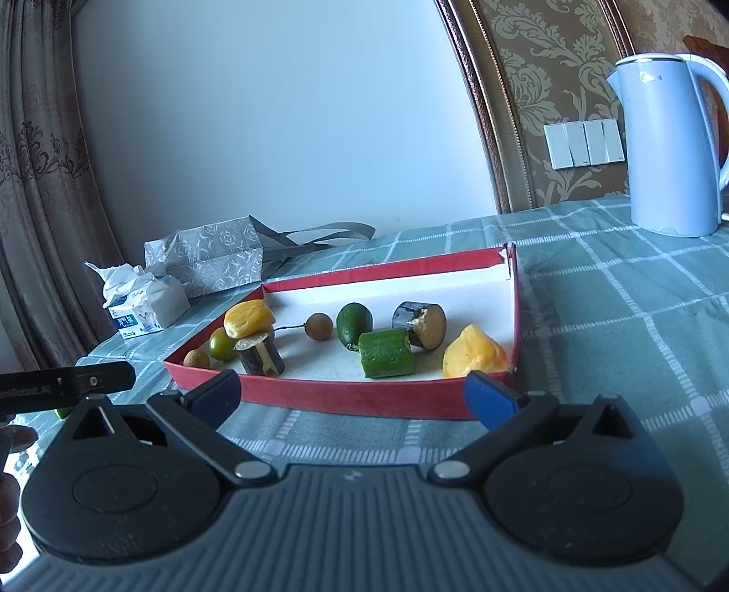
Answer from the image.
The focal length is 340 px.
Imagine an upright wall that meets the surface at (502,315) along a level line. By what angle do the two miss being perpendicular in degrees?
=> 2 degrees
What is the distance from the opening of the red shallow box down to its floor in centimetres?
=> 3.3 cm
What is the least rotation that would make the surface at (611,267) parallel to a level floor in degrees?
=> 0 degrees
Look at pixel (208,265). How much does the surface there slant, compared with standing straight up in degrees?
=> 24 degrees
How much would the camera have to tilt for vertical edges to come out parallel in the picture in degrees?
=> 22 degrees
